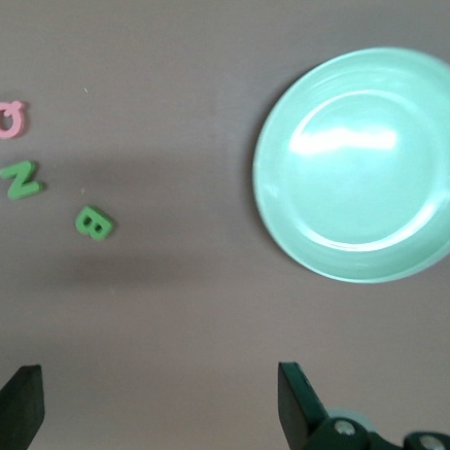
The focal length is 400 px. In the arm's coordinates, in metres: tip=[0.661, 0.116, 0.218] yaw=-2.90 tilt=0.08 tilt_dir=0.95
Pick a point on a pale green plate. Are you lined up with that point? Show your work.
Pale green plate: at (375, 159)
Going straight down, the gripper lands at: (187, 249)
Offset right in the image: about 0.169 m
Offset up in the image: about 0.082 m
Image right, in the arm's axes = (cos(yaw), sin(yaw)) = (cos(-2.90), sin(-2.90)) = (-0.971, -0.239)
Image up, in the arm's axes = (-sin(yaw), cos(yaw)) = (0.239, -0.971)
Move = offset right * image right + offset up * image up = 0.169 * (-0.971, -0.239) + 0.082 * (0.239, -0.971) = (-0.145, -0.120) m
Goal = tip + move = (0.661, 0.116) + (-0.145, -0.120) = (0.516, -0.004) m
Distance to move = sqrt((-0.145)^2 + (-0.120)^2) = 0.188 m
Lined up (within 0.02 m)? 0.188 >= 0.02, so no
